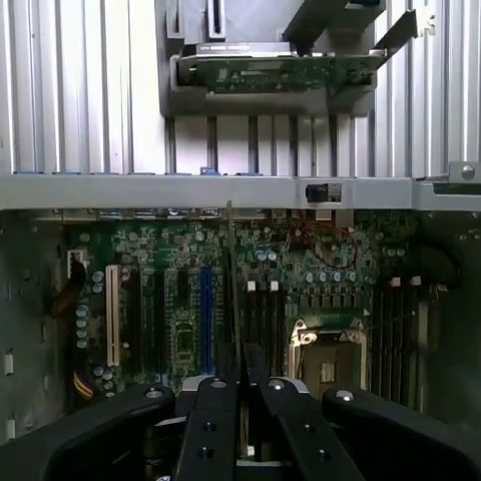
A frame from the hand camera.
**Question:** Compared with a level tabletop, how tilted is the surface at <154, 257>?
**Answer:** 1°

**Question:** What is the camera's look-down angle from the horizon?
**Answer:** 78°

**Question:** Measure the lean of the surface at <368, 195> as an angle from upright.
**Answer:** 87°

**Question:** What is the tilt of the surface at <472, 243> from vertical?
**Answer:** 4°

